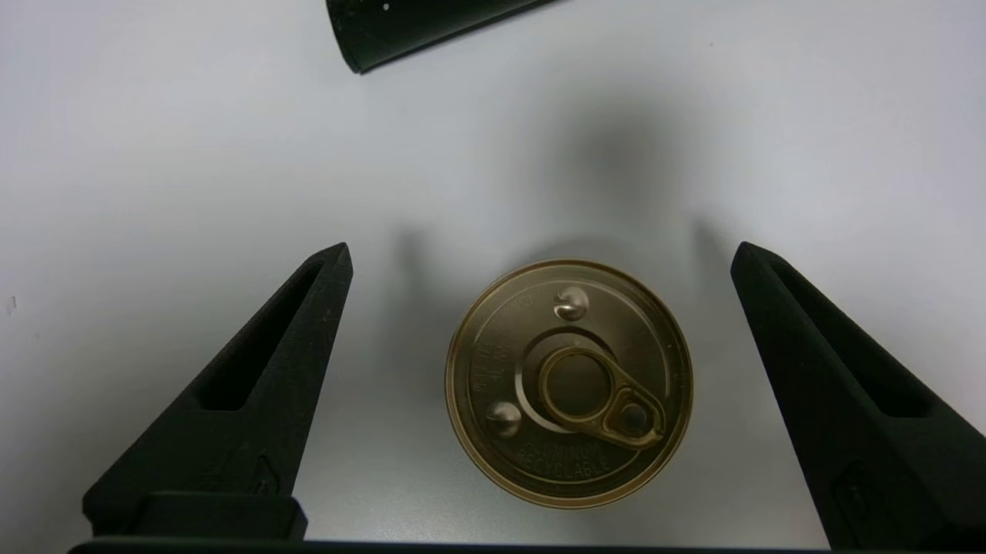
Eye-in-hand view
Operator: For the squat round can, is its width over 5.2 cm?
A. Yes
B. No
Robot: A. Yes
Operator: I want to know how far the squat round can is from the camera.
A. 6.9 cm
B. 3.4 cm
C. 13.9 cm
D. 1.7 cm
Robot: C. 13.9 cm
